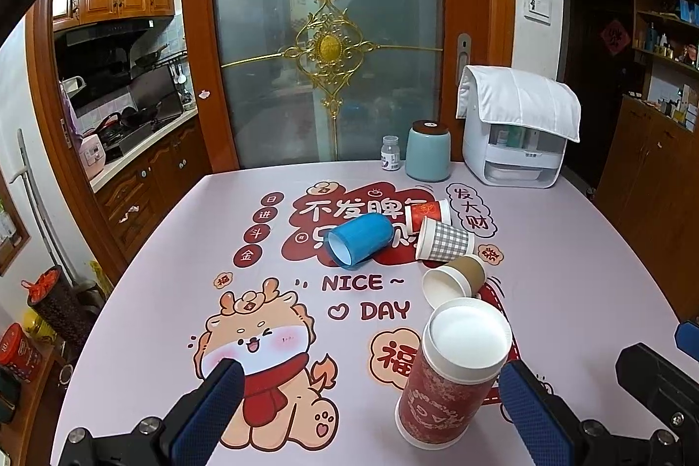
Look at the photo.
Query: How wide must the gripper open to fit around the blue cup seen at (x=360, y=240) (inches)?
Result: about 2.8 inches
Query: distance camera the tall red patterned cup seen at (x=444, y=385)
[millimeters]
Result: about 199 millimeters
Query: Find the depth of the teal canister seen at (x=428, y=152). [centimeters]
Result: about 65.9 centimeters
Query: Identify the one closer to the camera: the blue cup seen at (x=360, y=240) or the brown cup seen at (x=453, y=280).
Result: the brown cup
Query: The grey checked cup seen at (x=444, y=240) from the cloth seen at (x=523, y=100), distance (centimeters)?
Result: about 41.4 centimeters
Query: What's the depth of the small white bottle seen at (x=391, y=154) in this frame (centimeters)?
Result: about 73.2 centimeters
